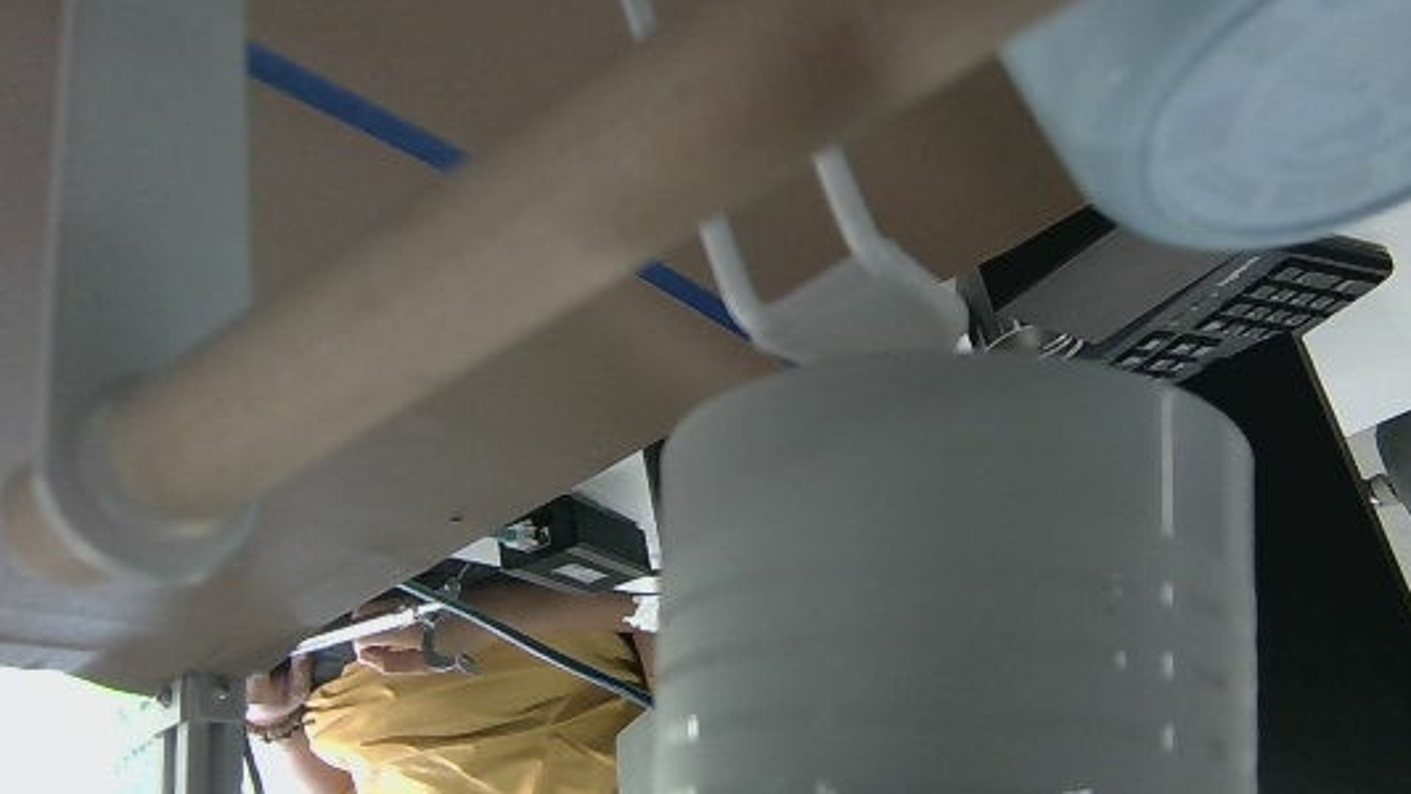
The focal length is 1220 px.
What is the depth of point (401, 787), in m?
1.370
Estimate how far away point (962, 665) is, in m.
0.104
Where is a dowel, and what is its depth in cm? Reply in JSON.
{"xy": [771, 93], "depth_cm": 7.8}
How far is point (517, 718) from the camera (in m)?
1.375
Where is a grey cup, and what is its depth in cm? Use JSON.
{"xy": [933, 678], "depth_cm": 10.4}
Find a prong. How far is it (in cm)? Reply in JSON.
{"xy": [853, 295], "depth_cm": 13.9}
